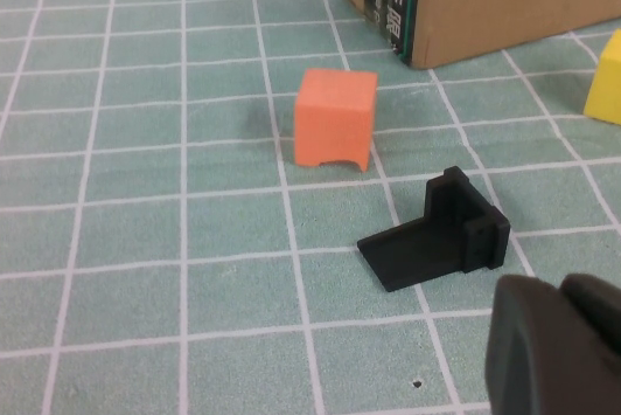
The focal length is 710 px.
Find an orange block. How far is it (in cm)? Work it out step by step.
Pixel: (335, 117)
Opposite edges: (330, 162), (338, 70)
Size in pixels = √((338 − 330)² + (162 − 70)²) = 92 px
Physical size ≈ 4.5 cm
Depth = focal length × physical size ÷ size in pixels = 710 × 4.5 ÷ 92 = 34.7 cm
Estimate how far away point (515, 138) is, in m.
0.365
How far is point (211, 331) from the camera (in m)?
0.279
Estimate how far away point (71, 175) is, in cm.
35.4
